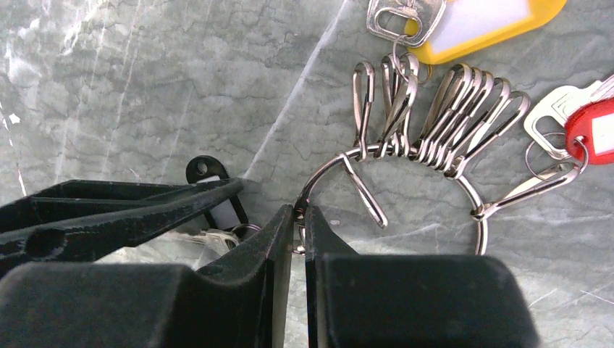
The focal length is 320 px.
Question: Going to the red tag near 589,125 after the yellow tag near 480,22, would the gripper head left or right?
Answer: right

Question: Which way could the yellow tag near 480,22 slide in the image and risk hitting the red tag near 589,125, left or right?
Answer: right

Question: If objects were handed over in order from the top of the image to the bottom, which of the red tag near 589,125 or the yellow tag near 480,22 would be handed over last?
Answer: the red tag

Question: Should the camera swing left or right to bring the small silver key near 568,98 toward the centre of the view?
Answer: right

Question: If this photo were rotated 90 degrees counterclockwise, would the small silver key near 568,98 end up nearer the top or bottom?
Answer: top

